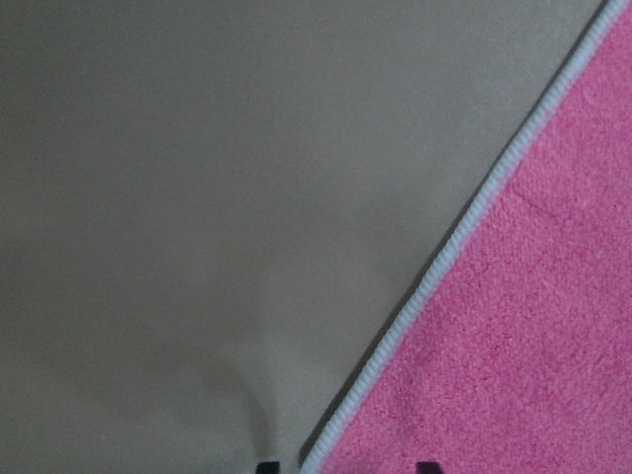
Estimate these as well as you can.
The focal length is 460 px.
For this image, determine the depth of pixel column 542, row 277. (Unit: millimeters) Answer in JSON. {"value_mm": 168}
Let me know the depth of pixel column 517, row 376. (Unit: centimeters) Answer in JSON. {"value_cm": 17.0}
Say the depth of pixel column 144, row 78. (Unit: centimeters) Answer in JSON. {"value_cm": 14.5}
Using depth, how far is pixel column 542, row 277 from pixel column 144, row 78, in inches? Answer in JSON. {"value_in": 6.0}
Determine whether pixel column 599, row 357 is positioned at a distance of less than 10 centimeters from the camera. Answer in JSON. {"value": false}
